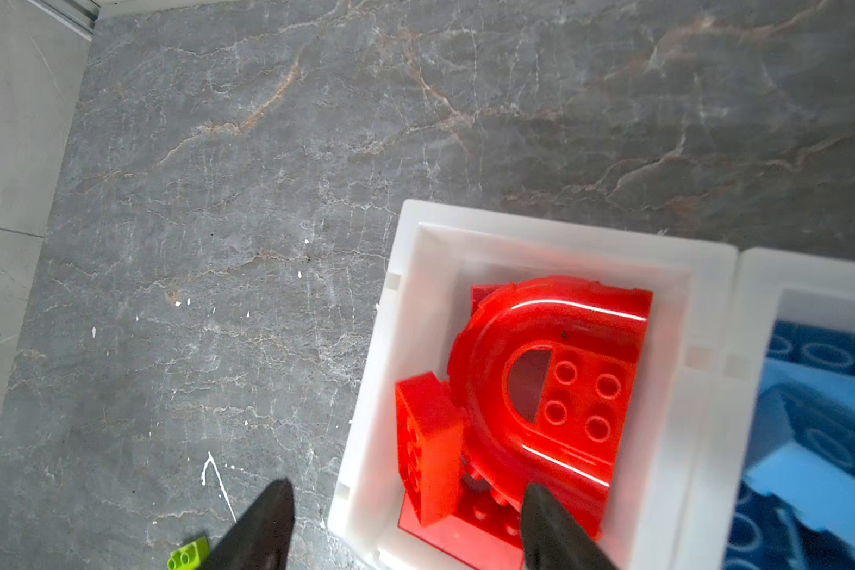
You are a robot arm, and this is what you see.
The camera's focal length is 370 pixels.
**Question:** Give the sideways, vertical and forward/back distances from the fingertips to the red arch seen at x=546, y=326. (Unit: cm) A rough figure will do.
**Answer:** right: 6 cm / up: 0 cm / forward: 8 cm

